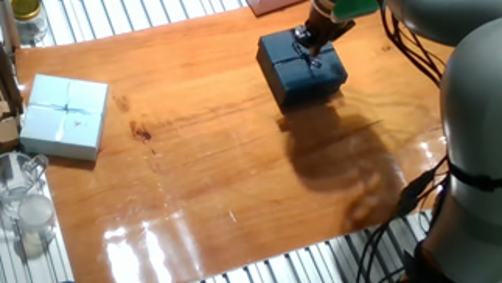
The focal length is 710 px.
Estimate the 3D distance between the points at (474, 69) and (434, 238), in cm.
28.1
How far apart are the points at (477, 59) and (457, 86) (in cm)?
3.5
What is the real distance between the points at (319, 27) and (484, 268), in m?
0.579
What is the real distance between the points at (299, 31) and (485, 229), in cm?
57.2
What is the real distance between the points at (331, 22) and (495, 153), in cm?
53.7
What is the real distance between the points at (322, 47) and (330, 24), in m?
0.126
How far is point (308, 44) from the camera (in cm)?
135.5
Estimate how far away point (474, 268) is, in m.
0.905
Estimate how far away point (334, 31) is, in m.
1.336
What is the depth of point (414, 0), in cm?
90.2
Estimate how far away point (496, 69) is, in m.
0.748
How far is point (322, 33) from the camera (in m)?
1.320
